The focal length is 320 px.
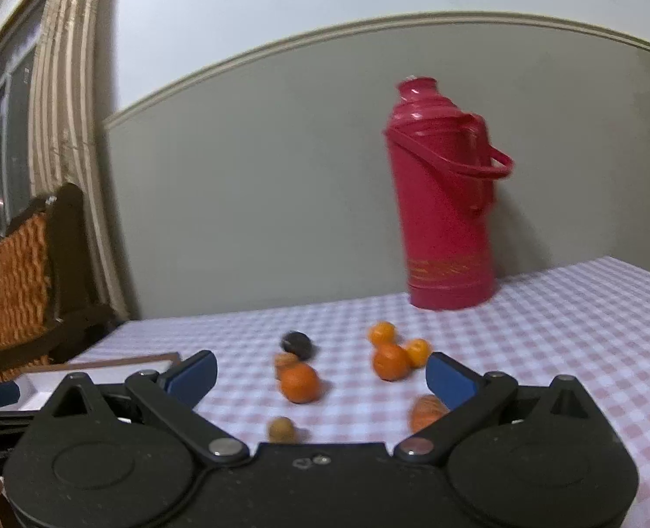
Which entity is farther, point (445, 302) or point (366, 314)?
point (366, 314)

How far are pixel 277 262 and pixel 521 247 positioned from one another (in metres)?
0.484

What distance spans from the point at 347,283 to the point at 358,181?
0.194 meters

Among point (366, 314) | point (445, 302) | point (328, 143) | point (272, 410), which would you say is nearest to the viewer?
point (272, 410)

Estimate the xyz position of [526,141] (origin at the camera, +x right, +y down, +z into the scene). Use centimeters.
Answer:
(38.4, -23.7, 50.2)

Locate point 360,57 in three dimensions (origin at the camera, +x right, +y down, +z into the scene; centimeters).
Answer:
(6.8, -40.3, 53.8)

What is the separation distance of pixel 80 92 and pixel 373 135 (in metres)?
0.815

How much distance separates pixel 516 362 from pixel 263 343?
341 mm

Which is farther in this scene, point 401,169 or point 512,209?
point 512,209

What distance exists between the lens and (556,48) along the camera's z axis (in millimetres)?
441

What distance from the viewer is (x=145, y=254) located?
714mm

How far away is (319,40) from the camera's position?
54.5 cm

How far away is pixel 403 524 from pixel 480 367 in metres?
0.299

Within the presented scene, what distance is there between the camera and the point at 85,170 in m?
0.654

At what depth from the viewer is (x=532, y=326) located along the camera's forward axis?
0.338 meters

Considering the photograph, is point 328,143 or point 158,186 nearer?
point 328,143

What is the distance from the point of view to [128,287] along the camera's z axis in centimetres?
74.6

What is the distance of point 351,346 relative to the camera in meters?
0.407

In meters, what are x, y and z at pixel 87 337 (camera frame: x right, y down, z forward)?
(-0.560, 0.168, 0.602)

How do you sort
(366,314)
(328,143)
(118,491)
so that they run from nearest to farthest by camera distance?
(118,491)
(366,314)
(328,143)

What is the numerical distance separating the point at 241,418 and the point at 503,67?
2.363ft

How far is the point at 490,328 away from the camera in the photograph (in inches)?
14.37

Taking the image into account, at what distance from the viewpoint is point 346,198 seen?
1.951 ft
